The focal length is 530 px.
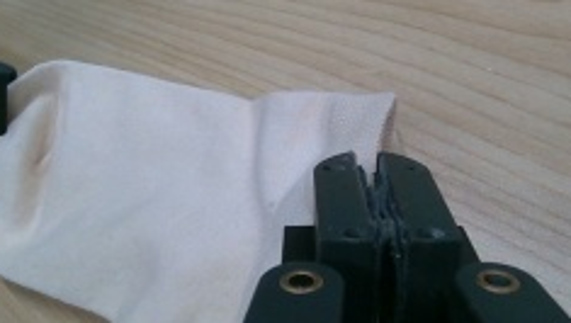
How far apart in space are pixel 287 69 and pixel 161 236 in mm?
77

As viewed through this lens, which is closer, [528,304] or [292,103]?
[528,304]

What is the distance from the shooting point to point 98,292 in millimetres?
164

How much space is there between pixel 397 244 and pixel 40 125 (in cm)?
16.8

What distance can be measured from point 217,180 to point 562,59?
0.353 ft

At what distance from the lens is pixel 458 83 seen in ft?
0.53

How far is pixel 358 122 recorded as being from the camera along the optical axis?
0.430 feet

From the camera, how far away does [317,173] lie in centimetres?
9.7

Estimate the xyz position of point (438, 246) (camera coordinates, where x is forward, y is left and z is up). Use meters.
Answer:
(0.074, -0.022, -0.012)

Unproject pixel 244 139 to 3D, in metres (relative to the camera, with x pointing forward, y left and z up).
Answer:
(0.163, 0.012, 0.007)

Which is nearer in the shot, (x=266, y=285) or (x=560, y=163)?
(x=266, y=285)

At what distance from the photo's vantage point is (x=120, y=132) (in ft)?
0.62

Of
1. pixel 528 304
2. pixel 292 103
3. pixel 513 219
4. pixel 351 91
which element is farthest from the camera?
pixel 351 91

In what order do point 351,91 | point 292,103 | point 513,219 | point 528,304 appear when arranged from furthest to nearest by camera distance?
1. point 351,91
2. point 292,103
3. point 513,219
4. point 528,304

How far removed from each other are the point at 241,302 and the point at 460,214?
6.1cm

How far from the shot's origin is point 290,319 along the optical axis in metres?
0.06

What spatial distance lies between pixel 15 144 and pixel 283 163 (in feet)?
0.39

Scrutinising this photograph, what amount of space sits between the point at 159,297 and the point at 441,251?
3.61 inches

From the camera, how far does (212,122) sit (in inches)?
6.89

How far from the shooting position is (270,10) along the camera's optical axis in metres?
0.22

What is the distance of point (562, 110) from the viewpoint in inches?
5.58

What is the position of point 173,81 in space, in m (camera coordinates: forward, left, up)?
(0.215, 0.044, 0.032)
